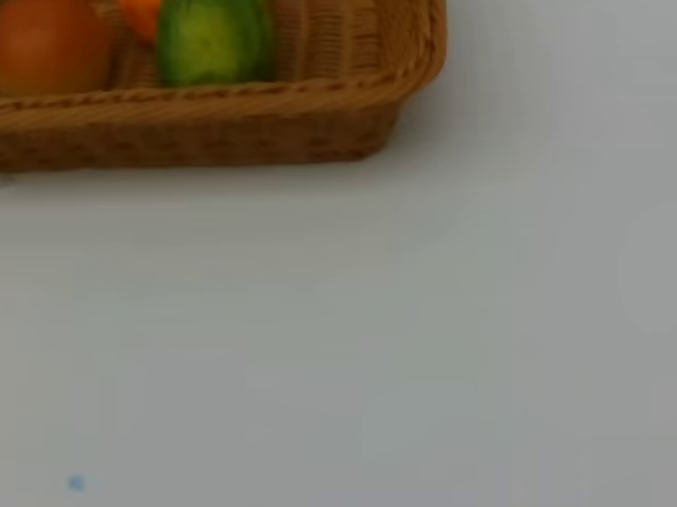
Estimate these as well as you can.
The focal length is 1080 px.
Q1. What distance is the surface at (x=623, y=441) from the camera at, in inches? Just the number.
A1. 17

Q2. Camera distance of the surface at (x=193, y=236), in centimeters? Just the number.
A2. 53

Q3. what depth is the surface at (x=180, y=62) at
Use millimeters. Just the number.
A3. 520

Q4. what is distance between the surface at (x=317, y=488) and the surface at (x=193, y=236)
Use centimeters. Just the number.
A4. 15

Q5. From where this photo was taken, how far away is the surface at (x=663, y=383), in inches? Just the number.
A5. 18

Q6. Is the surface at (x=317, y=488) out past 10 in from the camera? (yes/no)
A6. yes

